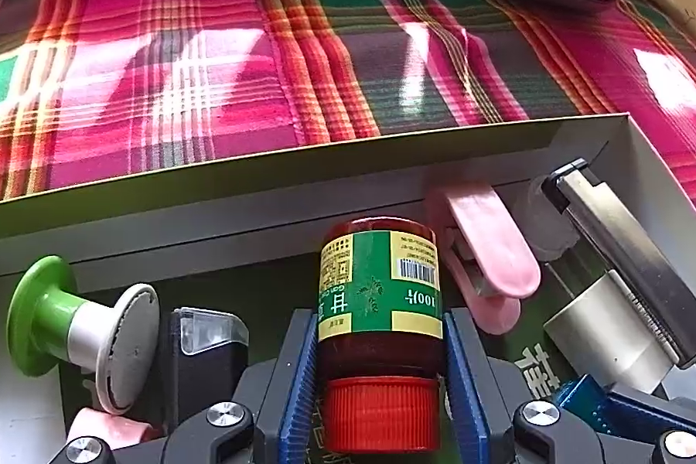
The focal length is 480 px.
For a narrow frame that holds only half the photo, left or right, which half should go in so the part of the box at (x=225, y=234) is excluded? right
Was the camera aimed too far left to have the box at (x=225, y=234) centred? no
